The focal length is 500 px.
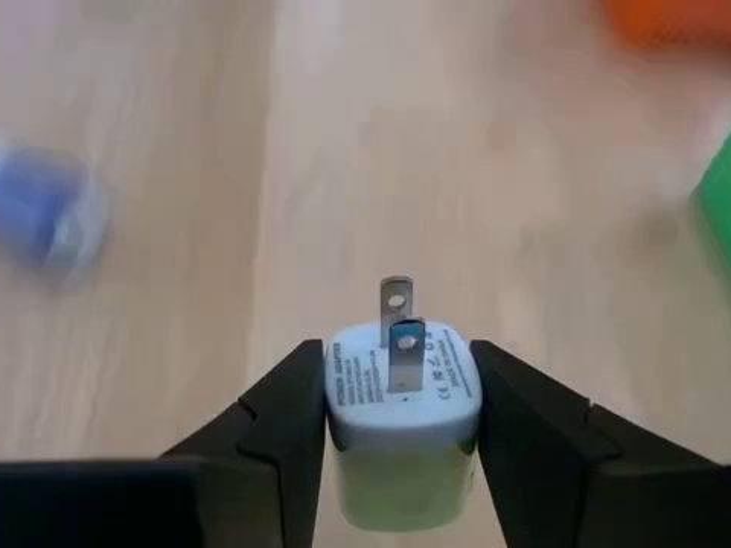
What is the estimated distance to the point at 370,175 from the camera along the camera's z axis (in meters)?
0.219

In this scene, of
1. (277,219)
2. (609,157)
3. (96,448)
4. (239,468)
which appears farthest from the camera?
(609,157)

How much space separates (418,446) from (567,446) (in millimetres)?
29

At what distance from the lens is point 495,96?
26.2 cm

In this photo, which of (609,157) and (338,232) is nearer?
(338,232)

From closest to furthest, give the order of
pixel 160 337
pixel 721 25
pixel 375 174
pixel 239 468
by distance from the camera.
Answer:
pixel 239 468
pixel 160 337
pixel 375 174
pixel 721 25

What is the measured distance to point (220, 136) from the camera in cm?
21.7

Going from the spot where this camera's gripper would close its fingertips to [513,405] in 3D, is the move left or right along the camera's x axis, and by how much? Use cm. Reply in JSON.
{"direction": "right", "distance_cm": 1.7}

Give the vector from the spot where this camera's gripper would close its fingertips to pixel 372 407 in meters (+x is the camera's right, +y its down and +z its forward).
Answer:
(-0.005, 0.004, -0.023)

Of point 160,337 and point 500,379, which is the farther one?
point 160,337

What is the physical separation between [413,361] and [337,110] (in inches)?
6.93

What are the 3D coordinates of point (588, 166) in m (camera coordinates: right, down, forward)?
(0.109, -0.053, 0.244)

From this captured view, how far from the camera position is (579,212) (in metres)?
0.227

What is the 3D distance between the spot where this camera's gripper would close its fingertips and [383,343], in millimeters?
13

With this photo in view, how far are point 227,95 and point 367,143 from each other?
71mm

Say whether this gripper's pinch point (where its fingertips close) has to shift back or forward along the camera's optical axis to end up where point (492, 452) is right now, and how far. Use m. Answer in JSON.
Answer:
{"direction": "back", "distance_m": 0.021}

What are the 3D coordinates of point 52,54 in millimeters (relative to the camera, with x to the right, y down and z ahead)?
(-149, -105, 227)

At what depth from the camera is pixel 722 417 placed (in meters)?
0.184

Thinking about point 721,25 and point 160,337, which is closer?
point 160,337

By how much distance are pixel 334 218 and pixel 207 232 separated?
5.1 cm

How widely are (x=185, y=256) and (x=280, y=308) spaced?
0.042 m

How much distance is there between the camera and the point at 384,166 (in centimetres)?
22.3

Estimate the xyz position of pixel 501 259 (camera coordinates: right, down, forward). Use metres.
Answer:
(0.056, -0.006, 0.206)

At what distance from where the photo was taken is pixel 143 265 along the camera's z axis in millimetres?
178

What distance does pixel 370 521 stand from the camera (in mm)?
99

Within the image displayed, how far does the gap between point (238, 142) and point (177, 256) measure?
0.064 m

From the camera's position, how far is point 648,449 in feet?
0.203
